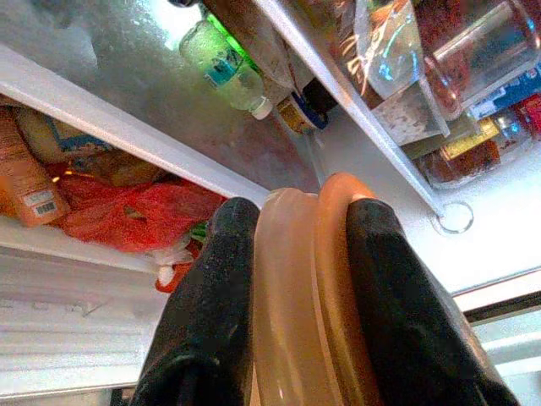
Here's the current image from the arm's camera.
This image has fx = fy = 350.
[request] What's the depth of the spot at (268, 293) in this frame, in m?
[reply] roughly 0.072 m
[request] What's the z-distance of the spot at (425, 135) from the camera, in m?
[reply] roughly 0.399 m
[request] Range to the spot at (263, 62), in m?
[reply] roughly 0.507 m
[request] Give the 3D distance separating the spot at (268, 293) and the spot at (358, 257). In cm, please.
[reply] roughly 2.1 cm
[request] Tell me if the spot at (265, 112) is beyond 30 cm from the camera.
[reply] yes
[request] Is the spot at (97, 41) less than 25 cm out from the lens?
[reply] no
